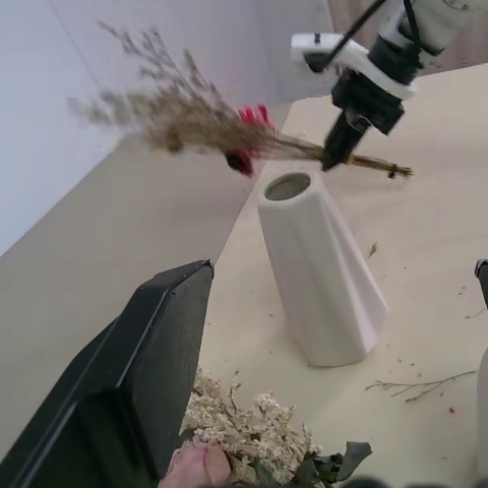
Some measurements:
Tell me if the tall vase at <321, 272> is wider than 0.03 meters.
yes
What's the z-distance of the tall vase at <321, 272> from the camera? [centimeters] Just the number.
25.8
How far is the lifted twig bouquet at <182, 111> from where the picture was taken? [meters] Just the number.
0.347
